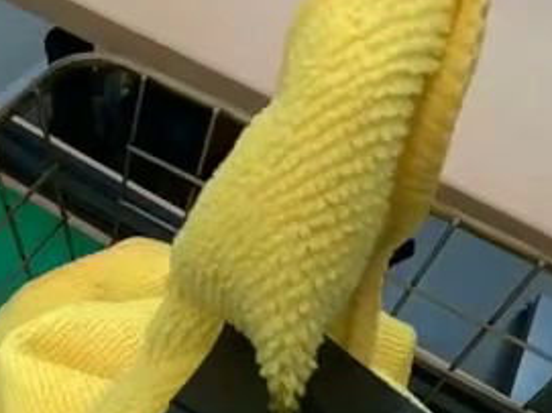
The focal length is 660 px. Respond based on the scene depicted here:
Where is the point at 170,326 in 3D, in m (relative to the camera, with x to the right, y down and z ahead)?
(-0.015, 0.017, 0.094)

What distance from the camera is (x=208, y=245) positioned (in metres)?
0.091

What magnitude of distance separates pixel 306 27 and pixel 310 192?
2.5 centimetres

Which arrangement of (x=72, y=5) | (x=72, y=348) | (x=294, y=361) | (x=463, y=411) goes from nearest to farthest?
(x=294, y=361) → (x=72, y=348) → (x=463, y=411) → (x=72, y=5)

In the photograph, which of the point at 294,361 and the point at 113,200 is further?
the point at 113,200

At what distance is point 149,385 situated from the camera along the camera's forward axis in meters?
0.091

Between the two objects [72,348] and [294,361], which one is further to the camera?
[72,348]

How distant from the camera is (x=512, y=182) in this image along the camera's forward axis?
16.35 inches

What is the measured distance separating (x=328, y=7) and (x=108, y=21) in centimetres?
36.5

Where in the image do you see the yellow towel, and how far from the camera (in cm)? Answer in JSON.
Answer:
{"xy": [267, 346], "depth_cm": 8.7}

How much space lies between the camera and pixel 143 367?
0.309 feet

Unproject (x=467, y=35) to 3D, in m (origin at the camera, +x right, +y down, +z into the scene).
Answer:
(0.025, -0.023, 0.093)

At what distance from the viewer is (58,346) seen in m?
0.165

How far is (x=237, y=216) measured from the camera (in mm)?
90

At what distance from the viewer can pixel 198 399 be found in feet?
0.241

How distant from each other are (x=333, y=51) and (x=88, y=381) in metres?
0.109

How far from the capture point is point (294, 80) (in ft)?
0.305

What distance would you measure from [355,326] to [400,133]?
0.093ft
